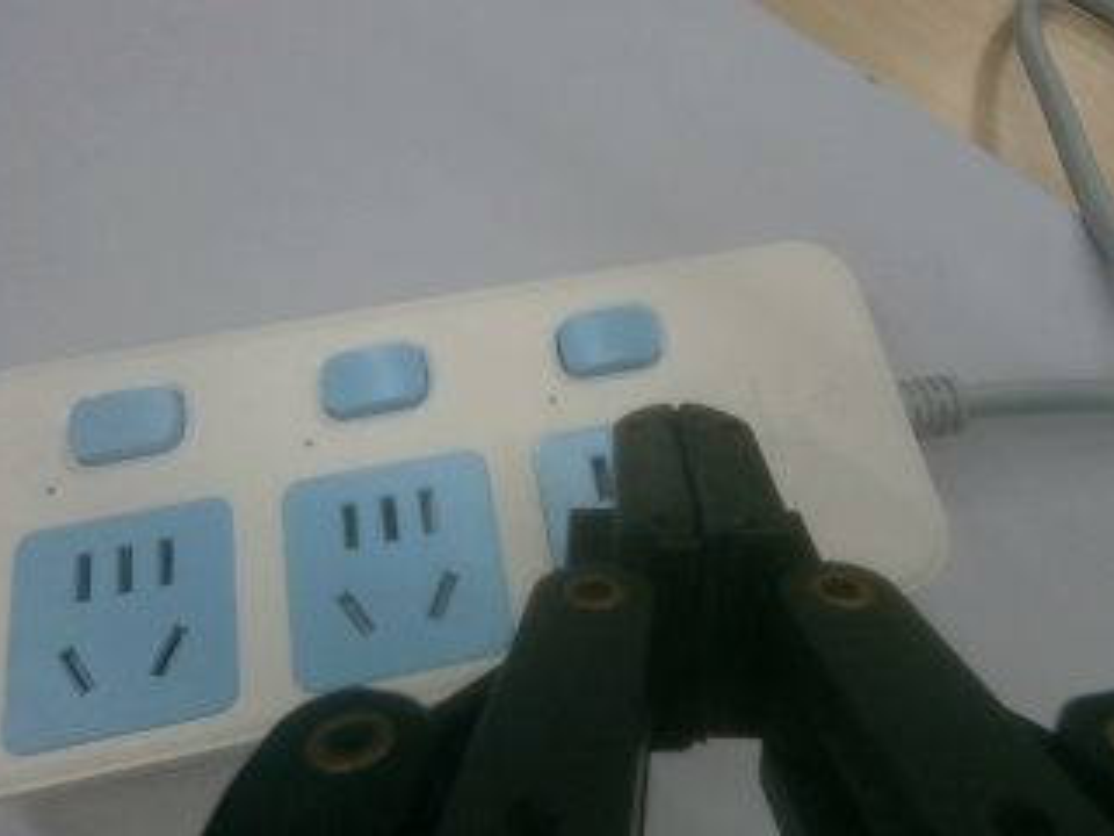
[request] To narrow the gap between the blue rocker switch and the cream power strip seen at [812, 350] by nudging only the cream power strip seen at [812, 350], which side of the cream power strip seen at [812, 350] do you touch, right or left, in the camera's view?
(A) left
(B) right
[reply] (B)
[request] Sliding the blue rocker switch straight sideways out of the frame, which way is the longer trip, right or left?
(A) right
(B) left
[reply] (A)
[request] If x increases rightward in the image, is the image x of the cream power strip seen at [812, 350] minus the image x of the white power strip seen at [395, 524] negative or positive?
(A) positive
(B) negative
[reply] (A)
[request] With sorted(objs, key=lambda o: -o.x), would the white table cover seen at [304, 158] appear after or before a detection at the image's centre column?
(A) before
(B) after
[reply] (B)
